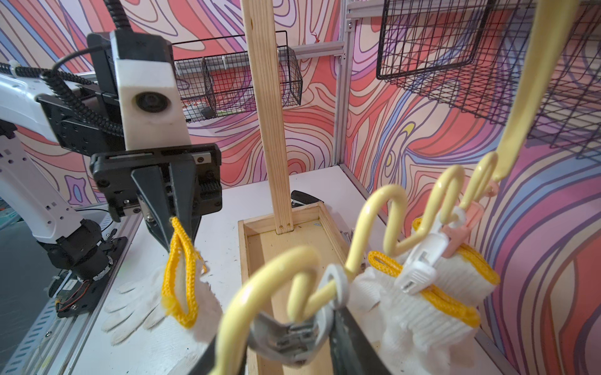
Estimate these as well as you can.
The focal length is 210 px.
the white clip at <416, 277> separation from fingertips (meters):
0.099
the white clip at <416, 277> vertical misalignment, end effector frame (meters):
0.028 down
